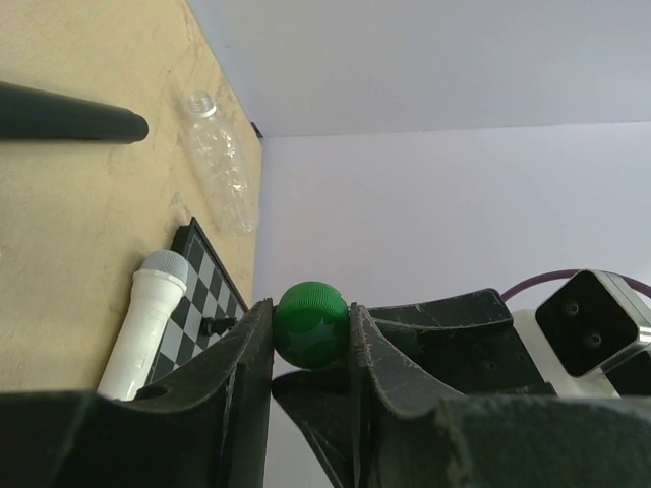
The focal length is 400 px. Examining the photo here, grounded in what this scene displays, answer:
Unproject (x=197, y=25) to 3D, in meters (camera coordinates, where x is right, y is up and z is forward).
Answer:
(-0.179, 0.296, 0.524)

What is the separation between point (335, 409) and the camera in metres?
0.141

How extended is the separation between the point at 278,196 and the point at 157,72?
0.430m

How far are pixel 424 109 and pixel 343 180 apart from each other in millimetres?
213

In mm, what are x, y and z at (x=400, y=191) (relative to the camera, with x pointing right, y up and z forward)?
(140, 114, 816)

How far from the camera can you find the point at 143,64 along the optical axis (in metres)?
0.399

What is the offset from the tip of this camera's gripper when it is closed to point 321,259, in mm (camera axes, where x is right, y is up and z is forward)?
(-12, -1, 642)

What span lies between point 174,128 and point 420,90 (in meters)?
0.451

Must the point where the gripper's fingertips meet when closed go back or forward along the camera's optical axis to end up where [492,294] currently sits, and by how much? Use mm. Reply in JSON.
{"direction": "forward", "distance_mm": 56}

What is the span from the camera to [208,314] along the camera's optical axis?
502mm

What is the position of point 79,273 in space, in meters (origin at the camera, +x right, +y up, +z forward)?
(-0.197, -0.021, 0.308)

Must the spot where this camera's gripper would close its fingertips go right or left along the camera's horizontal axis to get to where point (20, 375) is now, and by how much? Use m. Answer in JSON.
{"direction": "left", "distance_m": 0.194}

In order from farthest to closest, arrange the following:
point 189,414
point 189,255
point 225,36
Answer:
1. point 225,36
2. point 189,255
3. point 189,414

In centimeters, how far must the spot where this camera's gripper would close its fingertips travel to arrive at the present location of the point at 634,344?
14.2

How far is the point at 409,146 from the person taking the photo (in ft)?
2.764

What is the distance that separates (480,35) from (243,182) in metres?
0.413

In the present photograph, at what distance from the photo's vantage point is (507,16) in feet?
1.827

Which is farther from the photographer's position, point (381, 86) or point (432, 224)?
point (432, 224)

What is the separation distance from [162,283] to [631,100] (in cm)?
86.8

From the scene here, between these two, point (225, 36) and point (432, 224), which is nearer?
point (225, 36)

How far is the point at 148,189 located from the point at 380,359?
1.249 ft

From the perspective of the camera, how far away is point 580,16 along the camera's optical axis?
551mm

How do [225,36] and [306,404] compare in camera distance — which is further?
[225,36]

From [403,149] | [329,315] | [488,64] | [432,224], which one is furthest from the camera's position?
[403,149]

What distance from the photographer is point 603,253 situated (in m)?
0.737

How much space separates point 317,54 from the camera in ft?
2.062

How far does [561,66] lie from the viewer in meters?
0.650
